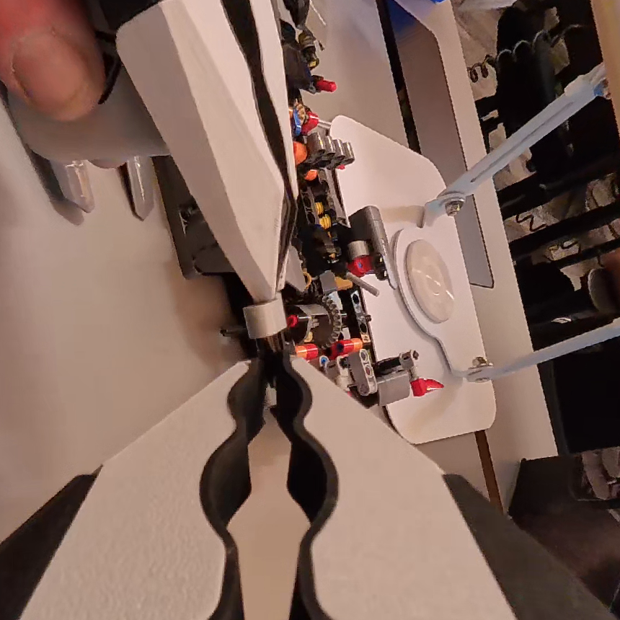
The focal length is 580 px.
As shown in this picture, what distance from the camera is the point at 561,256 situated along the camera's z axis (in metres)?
2.95

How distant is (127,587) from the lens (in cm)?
6.8

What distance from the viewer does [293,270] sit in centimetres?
25.4

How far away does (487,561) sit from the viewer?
0.249 ft

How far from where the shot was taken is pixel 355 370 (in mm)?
300

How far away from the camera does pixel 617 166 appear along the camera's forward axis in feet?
6.05

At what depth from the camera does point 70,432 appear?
0.656ft

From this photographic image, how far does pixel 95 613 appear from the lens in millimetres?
64
